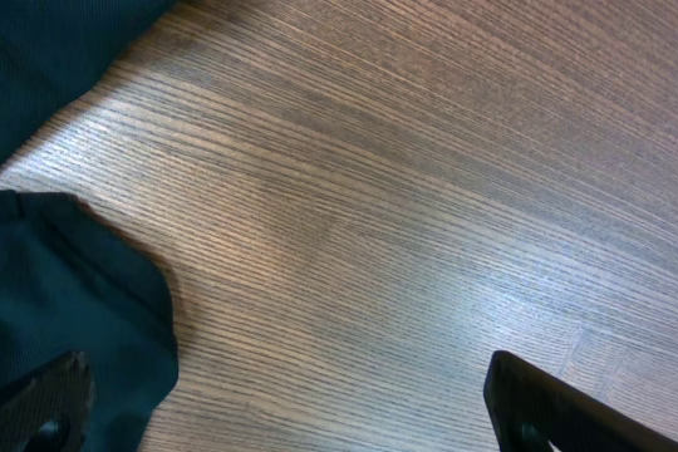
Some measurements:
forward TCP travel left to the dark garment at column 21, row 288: 4.2 cm
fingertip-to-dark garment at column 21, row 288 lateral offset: 9.1 cm left
